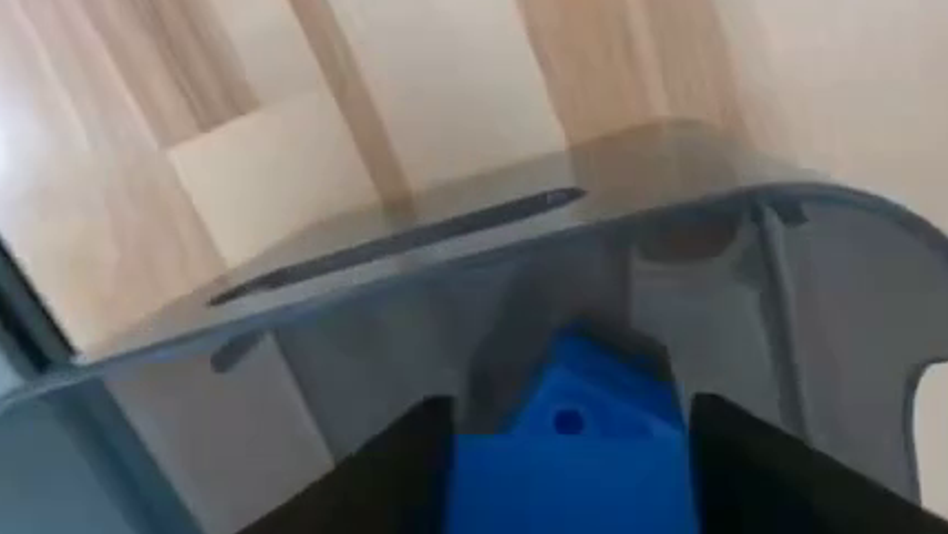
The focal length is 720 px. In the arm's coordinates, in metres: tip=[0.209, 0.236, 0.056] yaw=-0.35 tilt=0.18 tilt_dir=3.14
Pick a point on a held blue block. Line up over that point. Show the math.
Held blue block: at (565, 484)
Where the gripper would land: (573, 427)
Gap right in the image ≈ 0.001 m
Gap up in the image ≈ 0.001 m
Image right, in the arm's axes = (cos(yaw), sin(yaw)) = (cos(-0.35), sin(-0.35)) = (0.939, -0.343)
Image up, in the arm's axes = (-sin(yaw), cos(yaw)) = (0.343, 0.939)
Move = gap right · image right + gap up · image up = 0.001 · (0.939, -0.343) + 0.001 · (0.343, 0.939) = (0.001, 0.001) m
New position = tip + move = (0.209, 0.236) + (0.001, 0.001) = (0.210, 0.237) m
Distance to move = √(0.001² + 0.001²) = 0.001 m
Already lined up (within 0.02 m)? 0.001 < 0.02, so yes
